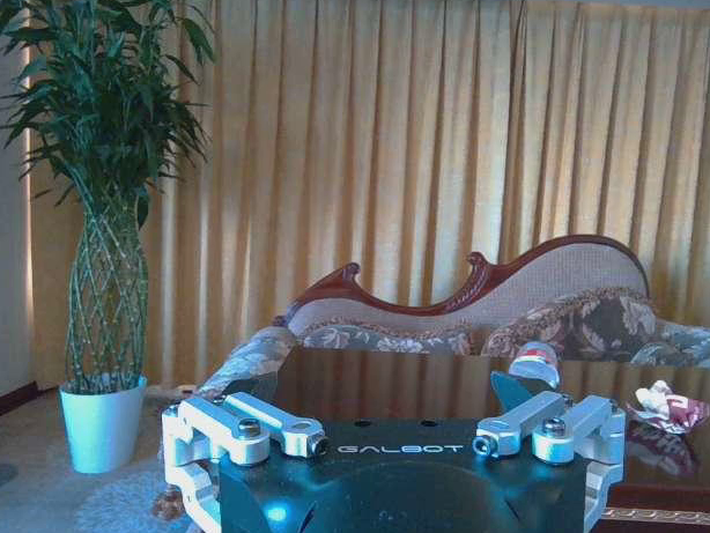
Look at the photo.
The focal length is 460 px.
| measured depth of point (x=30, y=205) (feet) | 8 |
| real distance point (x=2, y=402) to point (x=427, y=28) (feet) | 10 |
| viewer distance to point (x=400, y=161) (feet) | 8 |
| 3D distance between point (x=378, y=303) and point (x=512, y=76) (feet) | 5 |
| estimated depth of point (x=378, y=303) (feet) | 7 |
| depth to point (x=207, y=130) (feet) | 8 |
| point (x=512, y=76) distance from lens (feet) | 8 |
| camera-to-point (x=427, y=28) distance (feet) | 8 |
